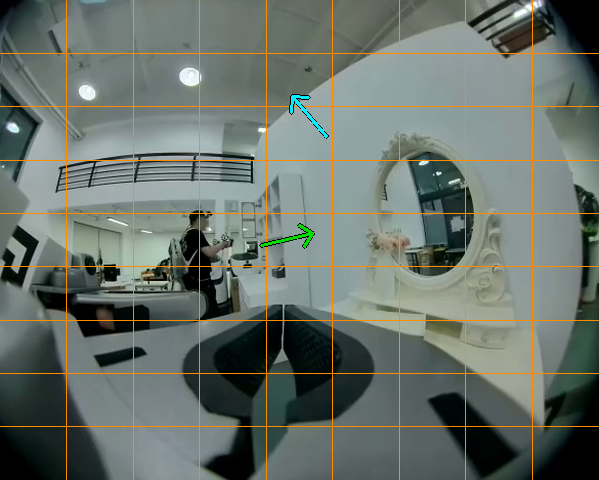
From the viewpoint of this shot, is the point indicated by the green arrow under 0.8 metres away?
no
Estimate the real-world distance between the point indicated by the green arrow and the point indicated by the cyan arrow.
A string stretched from the point indicated by the green arrow to the point indicated by the cyan arrow would measure 5.06 metres.
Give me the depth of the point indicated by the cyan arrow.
The estimated depth of the point indicated by the cyan arrow from the camera is 3.79 metres.
